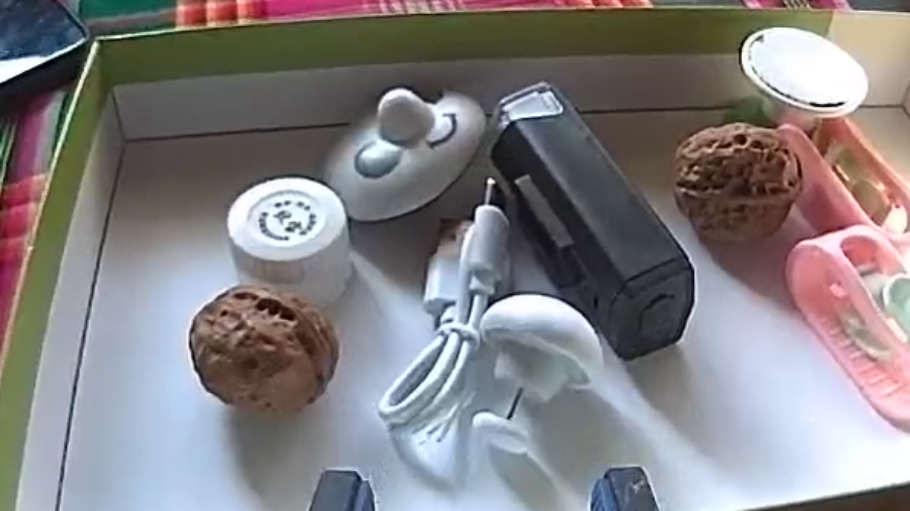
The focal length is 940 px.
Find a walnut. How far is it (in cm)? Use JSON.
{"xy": [263, 343], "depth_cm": 17.5}
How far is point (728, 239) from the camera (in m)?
0.23
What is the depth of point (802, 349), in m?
0.21
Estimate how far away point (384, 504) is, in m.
0.18
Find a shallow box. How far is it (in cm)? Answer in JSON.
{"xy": [54, 289], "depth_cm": 18.4}
